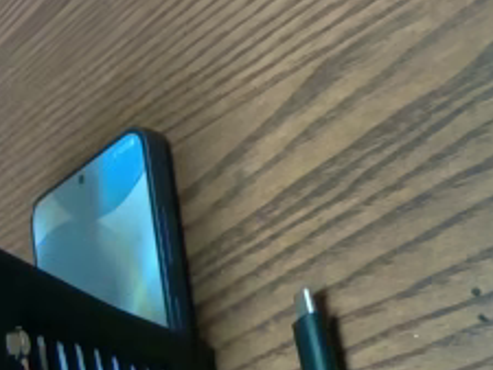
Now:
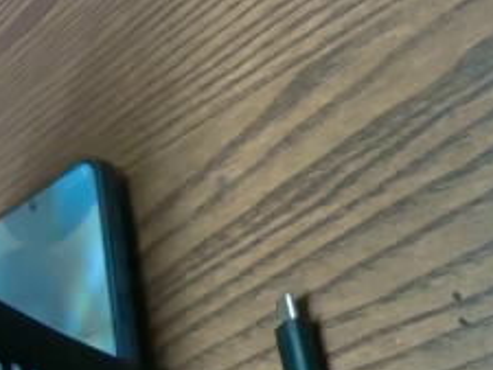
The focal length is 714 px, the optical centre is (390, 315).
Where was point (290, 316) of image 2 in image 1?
[308, 311]
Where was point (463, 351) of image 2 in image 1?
[482, 347]
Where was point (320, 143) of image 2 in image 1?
[339, 138]
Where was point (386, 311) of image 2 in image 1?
[405, 307]
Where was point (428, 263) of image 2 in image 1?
[447, 259]
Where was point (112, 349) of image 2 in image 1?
moved
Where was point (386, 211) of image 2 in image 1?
[405, 206]
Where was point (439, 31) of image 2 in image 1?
[460, 25]
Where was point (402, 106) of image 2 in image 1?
[421, 100]
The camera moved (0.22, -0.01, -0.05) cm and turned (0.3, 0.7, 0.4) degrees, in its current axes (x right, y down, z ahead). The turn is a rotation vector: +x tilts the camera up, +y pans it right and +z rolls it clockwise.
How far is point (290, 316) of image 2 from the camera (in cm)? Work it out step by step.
In image 1: (308, 311)
Lens distortion: small
With the camera's turn undone = (308, 311) rotated by (-0.3, -0.7, -0.4) degrees = (299, 315)
Shift in x = 299 − 290 = 9 px, too small to triangulate
Estimated depth ≈ 18.2 cm
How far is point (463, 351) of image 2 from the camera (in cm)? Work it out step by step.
In image 1: (482, 347)
Lens distortion: small
With the camera's turn undone = (482, 347) rotated by (-0.3, -0.7, -0.4) degrees = (473, 350)
Shift in x = 473 − 463 = 10 px
Pixels from centre = 473 − 390 = 83 px
Depth = (focal length × move right − pixels from centre × move ahead) / shift = (714 × 0.22 − 83 × (-0.05)) / 10 = (157.08 − (-4.15)) / 10 = 161.23 / 10 = 16.1 cm
